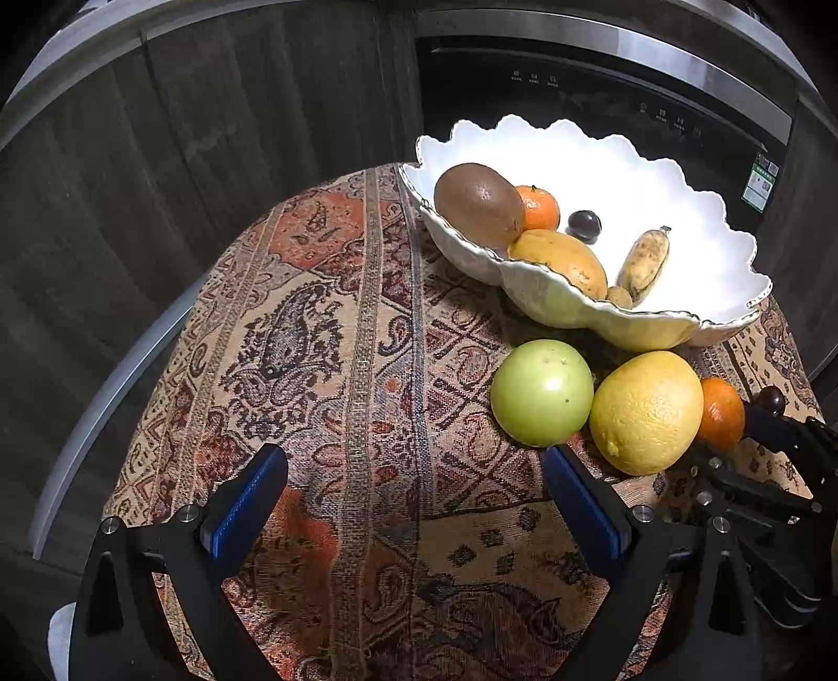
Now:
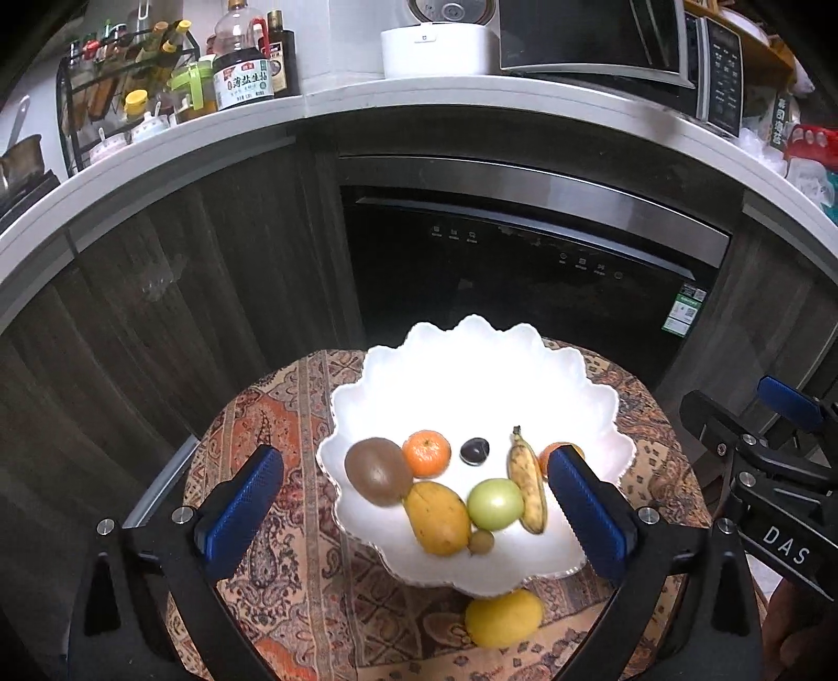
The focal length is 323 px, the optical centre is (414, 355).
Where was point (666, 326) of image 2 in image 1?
[745, 196]
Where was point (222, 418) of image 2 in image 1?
[268, 214]
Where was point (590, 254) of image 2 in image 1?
[669, 107]
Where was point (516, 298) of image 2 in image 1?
hidden
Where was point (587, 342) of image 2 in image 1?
hidden
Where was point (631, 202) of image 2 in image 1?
[702, 64]
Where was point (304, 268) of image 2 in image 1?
[372, 111]
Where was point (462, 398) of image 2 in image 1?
[559, 189]
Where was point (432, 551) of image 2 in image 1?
hidden
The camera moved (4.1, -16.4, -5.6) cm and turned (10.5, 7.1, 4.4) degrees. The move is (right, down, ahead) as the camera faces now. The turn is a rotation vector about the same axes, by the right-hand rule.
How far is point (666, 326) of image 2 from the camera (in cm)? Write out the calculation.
Same point in image 1: (745, 196)
Lens distortion: too large to triangulate
Depth ≈ 36.9 cm
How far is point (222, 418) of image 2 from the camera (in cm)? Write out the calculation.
Same point in image 1: (268, 214)
Lens distortion: too large to triangulate
Depth ≈ 35.7 cm
